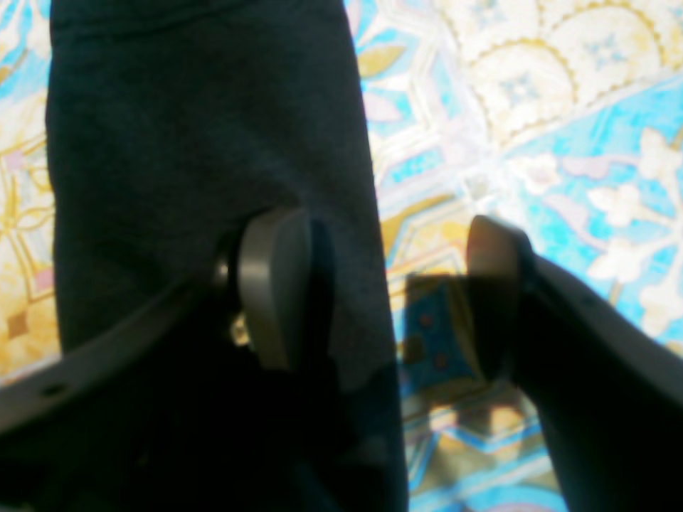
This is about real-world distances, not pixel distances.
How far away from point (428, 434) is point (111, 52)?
0.161 metres

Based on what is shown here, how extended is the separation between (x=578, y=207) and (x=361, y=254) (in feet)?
0.218

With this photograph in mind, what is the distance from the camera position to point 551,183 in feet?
0.364

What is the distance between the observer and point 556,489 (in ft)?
0.338

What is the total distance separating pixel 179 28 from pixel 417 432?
0.493ft

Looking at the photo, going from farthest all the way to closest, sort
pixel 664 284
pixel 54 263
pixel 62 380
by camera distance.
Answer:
pixel 54 263
pixel 664 284
pixel 62 380

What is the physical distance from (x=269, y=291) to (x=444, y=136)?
0.074 meters

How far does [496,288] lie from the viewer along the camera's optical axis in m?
0.086

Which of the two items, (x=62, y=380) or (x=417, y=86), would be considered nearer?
(x=62, y=380)

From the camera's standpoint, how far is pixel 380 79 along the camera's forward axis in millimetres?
124

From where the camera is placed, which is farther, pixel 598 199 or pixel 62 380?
pixel 598 199

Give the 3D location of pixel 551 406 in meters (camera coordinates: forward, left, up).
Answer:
(0.072, -0.041, -0.029)

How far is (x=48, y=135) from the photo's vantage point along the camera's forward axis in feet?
0.462

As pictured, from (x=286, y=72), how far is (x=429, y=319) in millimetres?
91

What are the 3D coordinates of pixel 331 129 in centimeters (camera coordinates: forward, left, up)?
(12.5, 0.3, 4.0)

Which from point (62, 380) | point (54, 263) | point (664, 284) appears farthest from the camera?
point (54, 263)

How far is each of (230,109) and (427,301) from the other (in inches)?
3.48

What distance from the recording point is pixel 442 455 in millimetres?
110

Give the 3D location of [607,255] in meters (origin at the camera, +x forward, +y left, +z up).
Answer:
(0.106, -0.078, 0.000)

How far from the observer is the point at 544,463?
10.4cm

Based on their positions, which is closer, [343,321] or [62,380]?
[62,380]

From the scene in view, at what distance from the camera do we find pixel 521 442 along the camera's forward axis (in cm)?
10.6

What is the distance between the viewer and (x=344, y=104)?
125mm
